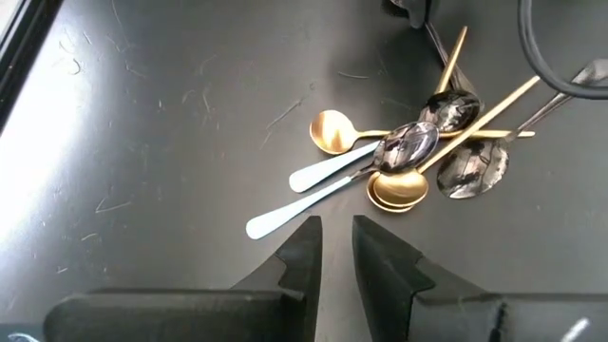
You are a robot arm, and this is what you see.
(1) Would the gripper still be short of the dark spoon handle at (592, 75) after advancing 40cm in the direction it points? Write 1 for yes and 0 for no.
Solution: 0
(2) Give the horizontal offset in the image from the fingertips to the dark spoon handle at (592, 75). [centimetres]
Solution: 21.7cm to the right.
(3) To aim at the dark spoon handle at (592, 75), must I shift up or down in what my camera sees?
Solution: Up.
